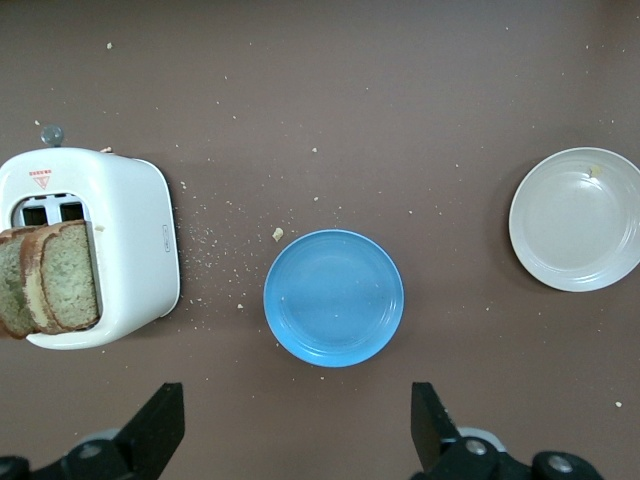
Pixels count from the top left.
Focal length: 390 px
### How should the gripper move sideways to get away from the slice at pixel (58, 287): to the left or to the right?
right

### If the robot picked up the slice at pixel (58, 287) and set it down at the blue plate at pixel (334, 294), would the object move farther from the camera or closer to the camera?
farther

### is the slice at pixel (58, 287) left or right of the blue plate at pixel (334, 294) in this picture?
left

